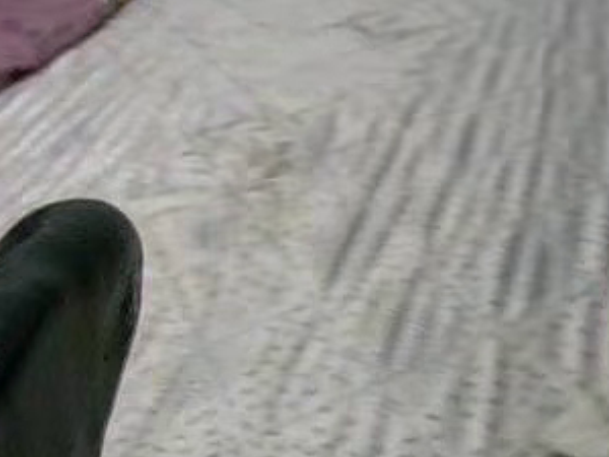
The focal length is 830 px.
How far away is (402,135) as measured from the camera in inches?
32.69

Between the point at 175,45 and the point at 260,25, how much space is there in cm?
11.6

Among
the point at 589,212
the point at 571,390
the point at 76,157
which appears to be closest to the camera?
the point at 571,390

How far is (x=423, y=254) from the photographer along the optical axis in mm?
677

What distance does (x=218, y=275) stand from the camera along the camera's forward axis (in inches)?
27.17

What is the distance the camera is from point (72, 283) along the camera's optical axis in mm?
82

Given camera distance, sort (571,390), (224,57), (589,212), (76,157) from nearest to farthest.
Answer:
(571,390), (589,212), (76,157), (224,57)

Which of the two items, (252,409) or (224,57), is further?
(224,57)

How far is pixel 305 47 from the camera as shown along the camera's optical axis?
1.023 metres

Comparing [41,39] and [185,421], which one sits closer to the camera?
[185,421]

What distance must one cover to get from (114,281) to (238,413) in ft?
1.607

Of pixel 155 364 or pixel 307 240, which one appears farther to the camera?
pixel 307 240

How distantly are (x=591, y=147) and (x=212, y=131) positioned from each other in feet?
1.281

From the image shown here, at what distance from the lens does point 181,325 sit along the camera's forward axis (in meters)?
0.646

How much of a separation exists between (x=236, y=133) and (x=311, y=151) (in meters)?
0.096

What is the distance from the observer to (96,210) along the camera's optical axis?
0.322 feet

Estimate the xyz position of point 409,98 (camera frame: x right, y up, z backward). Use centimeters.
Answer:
(11.3, 14.1, -88.6)

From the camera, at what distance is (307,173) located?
31.26 inches

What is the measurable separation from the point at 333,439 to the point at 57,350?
48.4 cm

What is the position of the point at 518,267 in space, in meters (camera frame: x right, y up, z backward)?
(0.170, -0.031, -0.649)

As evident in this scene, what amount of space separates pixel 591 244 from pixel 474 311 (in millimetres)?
126

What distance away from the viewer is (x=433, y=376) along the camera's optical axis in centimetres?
57.2

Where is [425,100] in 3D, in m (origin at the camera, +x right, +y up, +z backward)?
(0.130, 0.139, -0.882)
